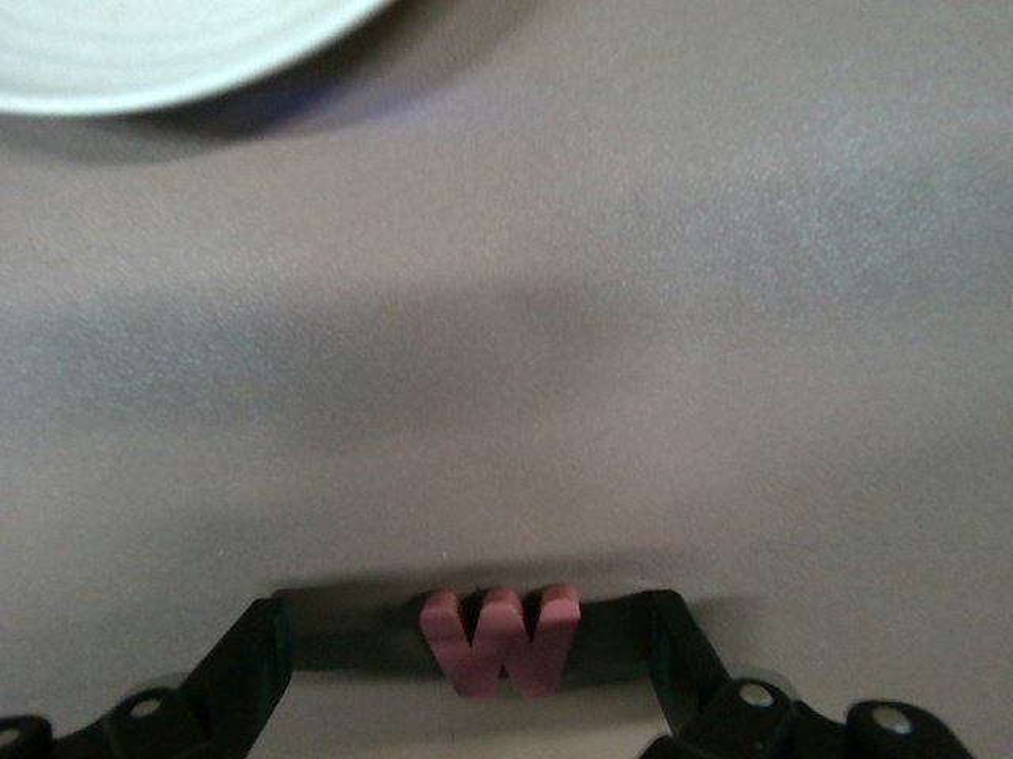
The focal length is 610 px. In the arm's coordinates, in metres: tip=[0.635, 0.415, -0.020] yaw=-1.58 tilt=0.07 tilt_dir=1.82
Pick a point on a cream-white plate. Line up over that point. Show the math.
Cream-white plate: at (159, 64)
Going straight down, the gripper lands at: (469, 604)
Offset right in the picture ≈ -0.053 m
Offset up in the picture ≈ 0.128 m
Picture right, in the arm's axes = (cos(yaw), sin(yaw)) = (cos(-1.58), sin(-1.58)) = (-0.009, -1.000)
Picture up, in the arm's axes = (-sin(yaw), cos(yaw)) = (1.000, -0.009)
Move = offset right · picture right + offset up · picture up = -0.053 · (-0.009, -1.000) + 0.128 · (1.000, -0.009) = (0.128, 0.052) m
Goal = tip + move = (0.635, 0.415) + (0.128, 0.052) = (0.763, 0.467) m
Distance to move = √(0.128² + 0.052²) = 0.138 m
Lined up to begin with (within 0.02 m)? 0.138 ≥ 0.02, so no
